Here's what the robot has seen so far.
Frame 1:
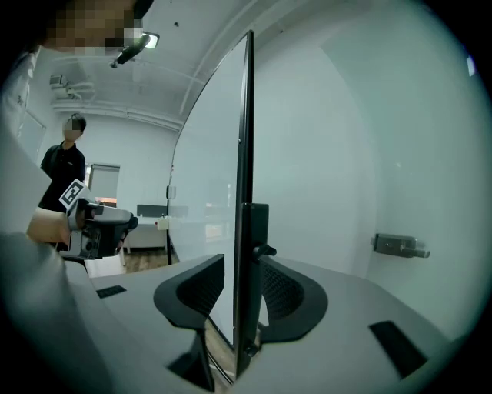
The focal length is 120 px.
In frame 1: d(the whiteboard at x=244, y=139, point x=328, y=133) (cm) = 15.8
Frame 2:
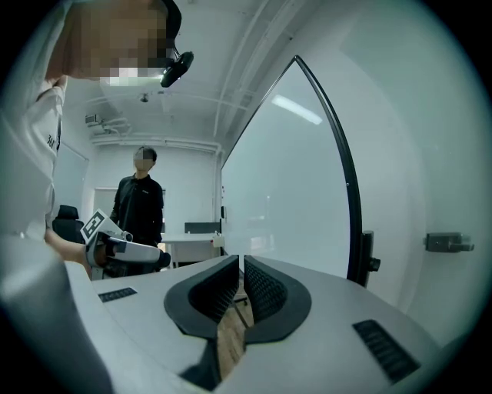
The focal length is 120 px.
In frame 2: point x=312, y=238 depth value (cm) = 26.5
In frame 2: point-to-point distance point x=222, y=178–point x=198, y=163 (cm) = 197.8
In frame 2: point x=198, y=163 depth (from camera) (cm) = 286.3
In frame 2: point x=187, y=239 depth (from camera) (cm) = 208.0
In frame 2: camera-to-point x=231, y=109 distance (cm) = 230.0
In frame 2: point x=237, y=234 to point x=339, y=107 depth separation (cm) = 60.9
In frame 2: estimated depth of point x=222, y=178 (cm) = 127.7
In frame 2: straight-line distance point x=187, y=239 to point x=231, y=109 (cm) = 298.1
